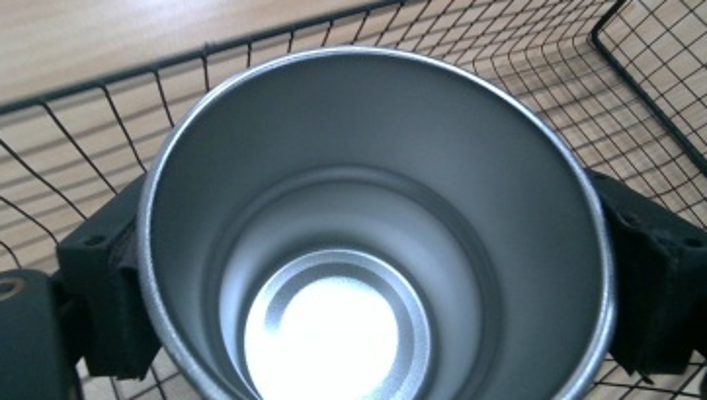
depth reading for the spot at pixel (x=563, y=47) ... 25.6 cm
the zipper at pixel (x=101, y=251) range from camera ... Not visible
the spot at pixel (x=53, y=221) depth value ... 15.9 cm
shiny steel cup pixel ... (x=370, y=250)
